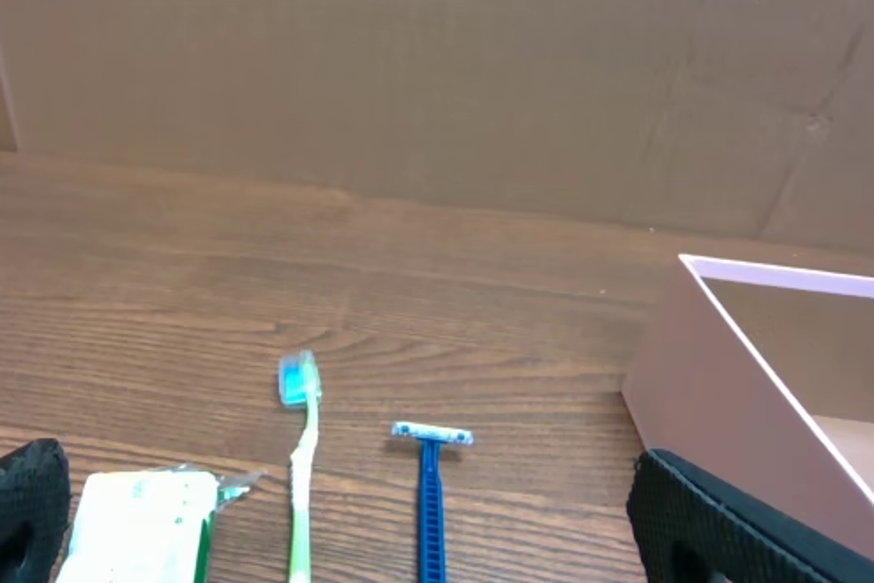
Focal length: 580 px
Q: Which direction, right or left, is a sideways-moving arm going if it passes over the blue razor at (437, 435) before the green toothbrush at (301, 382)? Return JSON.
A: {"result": "left"}
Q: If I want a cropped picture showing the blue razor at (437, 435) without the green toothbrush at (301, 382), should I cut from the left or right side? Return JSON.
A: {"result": "left"}
